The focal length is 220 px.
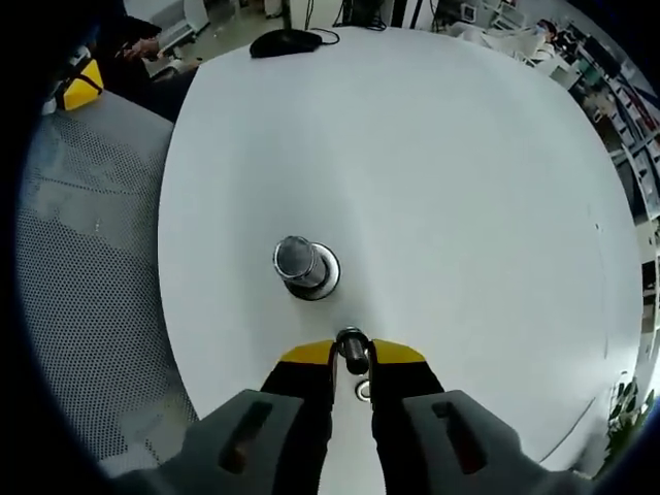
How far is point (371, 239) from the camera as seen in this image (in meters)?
0.159

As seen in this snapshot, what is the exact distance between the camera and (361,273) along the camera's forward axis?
0.501 feet

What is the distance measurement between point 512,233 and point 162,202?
0.350 metres

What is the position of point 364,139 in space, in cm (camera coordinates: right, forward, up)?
(2.0, 18.0, 9.7)

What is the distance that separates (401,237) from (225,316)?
14.7cm

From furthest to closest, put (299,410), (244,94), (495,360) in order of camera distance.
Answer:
(244,94)
(495,360)
(299,410)

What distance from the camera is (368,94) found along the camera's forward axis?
7.73 inches

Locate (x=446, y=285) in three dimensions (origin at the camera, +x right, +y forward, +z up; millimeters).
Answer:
(79, 152, -29)

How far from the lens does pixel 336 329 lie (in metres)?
0.144

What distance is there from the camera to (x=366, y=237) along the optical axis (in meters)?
0.159

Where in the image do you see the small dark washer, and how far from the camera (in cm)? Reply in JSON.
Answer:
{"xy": [353, 347], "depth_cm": 11.7}

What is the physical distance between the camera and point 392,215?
0.536 ft

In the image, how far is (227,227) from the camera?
0.159 metres

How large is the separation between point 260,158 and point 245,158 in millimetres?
15

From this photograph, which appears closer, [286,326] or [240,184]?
[286,326]

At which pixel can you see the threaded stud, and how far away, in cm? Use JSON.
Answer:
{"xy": [297, 260], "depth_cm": 8.5}

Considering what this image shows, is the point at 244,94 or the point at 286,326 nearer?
the point at 286,326

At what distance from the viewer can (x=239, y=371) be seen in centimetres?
13.3

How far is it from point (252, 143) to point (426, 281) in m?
0.195

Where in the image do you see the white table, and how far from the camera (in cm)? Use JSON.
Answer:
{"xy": [443, 175], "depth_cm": 17.3}
